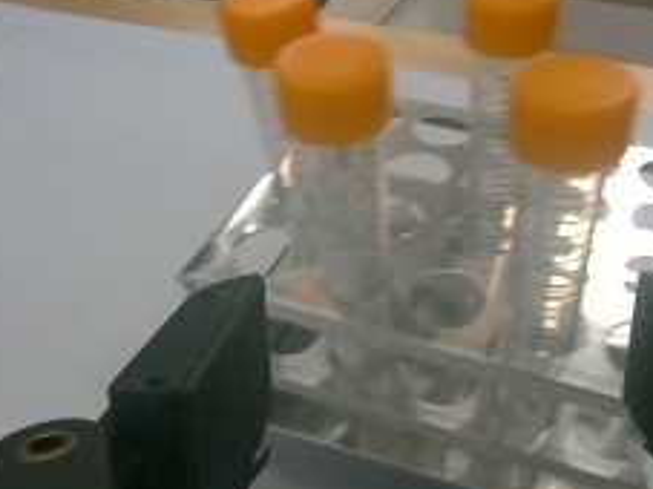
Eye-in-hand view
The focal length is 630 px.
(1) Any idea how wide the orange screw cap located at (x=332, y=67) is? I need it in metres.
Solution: 0.019 m
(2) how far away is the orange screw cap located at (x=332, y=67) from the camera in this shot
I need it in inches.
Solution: 4.2 in
